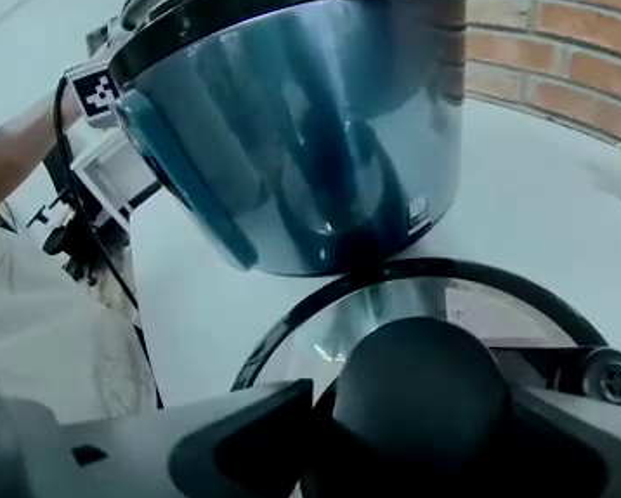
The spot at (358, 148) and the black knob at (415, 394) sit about 11.1 cm from each other.
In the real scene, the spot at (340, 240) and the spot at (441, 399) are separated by 10.9 cm, point to point.
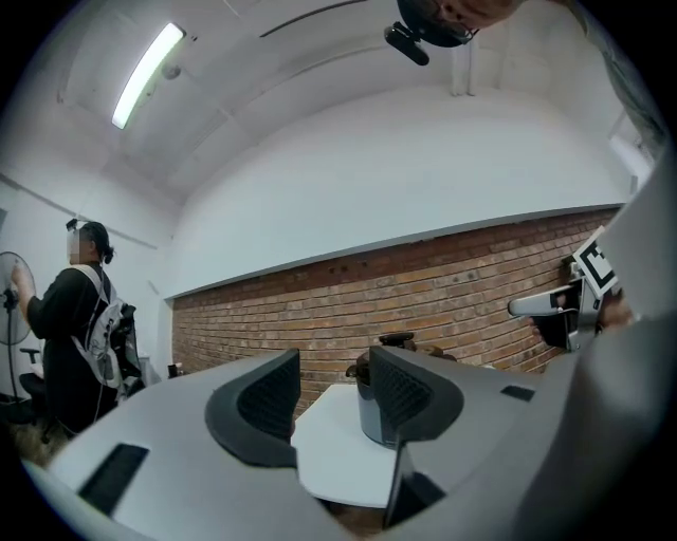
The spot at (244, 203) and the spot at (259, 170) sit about 38.1 cm from each other.
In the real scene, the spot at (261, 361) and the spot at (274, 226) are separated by 104.1 cm, point to point.
